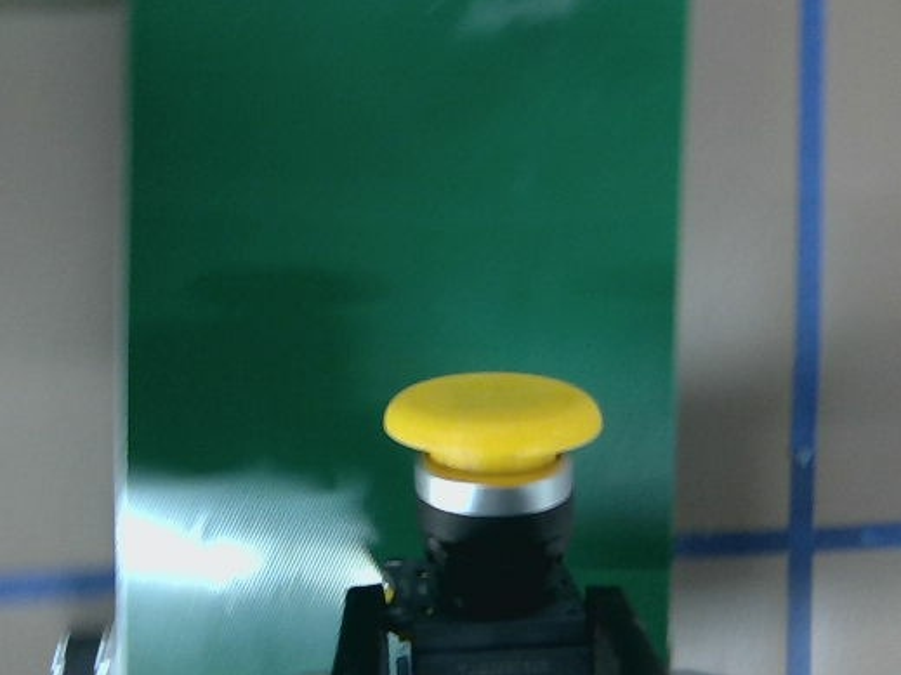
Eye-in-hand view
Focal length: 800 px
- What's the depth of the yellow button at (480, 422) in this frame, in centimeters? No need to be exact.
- 14cm
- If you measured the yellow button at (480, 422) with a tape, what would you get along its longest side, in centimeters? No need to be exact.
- 4cm
